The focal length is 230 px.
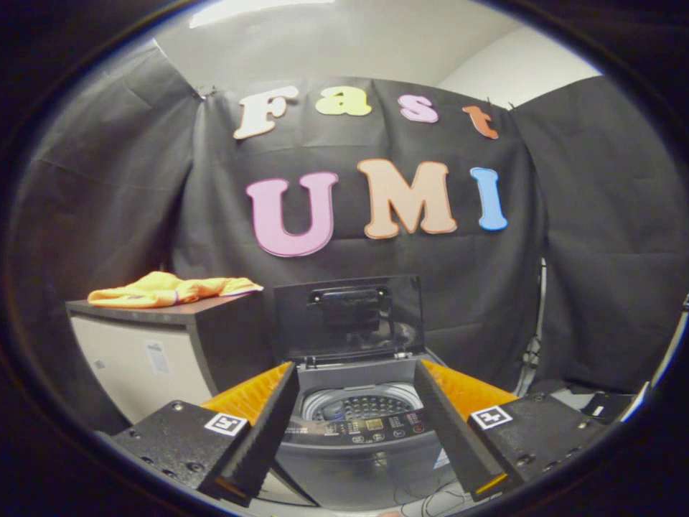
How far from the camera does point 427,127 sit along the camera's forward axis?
0.838 meters

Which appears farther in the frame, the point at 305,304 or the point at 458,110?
the point at 458,110

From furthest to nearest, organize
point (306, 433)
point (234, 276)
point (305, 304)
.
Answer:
1. point (234, 276)
2. point (305, 304)
3. point (306, 433)

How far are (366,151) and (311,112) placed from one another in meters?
0.328

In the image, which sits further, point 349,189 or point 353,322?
point 349,189

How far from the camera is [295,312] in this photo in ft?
1.759

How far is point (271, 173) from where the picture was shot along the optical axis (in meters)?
0.774

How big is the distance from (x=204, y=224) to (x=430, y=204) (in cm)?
83.9

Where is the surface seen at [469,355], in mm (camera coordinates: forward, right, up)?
(813, 522, -469)

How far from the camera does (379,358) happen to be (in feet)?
1.771

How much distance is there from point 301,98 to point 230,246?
79.7 centimetres

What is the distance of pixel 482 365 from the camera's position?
82.3cm

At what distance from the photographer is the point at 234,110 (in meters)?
0.790

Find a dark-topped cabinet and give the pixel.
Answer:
(158, 345)

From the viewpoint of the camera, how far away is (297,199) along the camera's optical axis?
0.775m

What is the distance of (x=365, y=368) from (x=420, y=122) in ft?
3.571

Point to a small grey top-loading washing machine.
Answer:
(362, 445)

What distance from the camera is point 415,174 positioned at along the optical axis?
2.655 feet

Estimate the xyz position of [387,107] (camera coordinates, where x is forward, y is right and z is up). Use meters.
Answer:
(0.828, 0.178, 0.776)

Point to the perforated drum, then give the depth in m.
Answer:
[359, 406], 0.455 m
